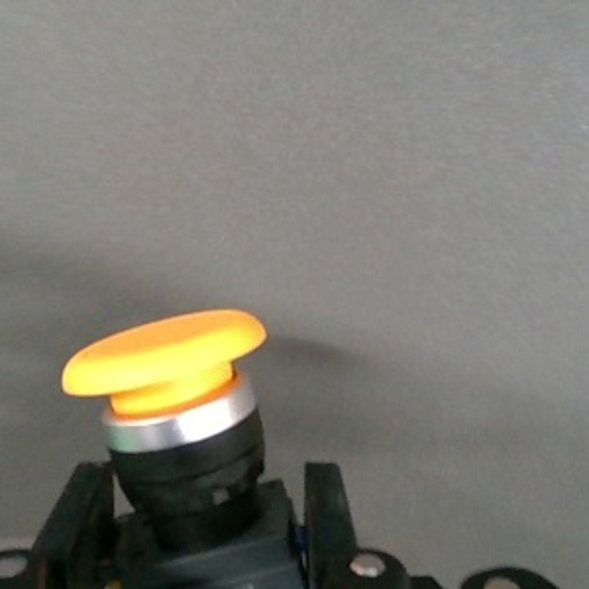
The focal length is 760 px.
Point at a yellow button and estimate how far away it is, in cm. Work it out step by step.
Pixel: (160, 368)
Edge pixels: (64, 391), (262, 342)
Span in the image = √((262 − 64)² + (391 − 342)²) = 204 px
Real span ≈ 3.9 cm
Distance from the camera = focal length × real span / span in the image = 760 × 3.9 / 204 = 14.5 cm
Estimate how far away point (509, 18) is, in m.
0.18
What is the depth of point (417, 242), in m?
0.19
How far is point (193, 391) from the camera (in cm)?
14.2
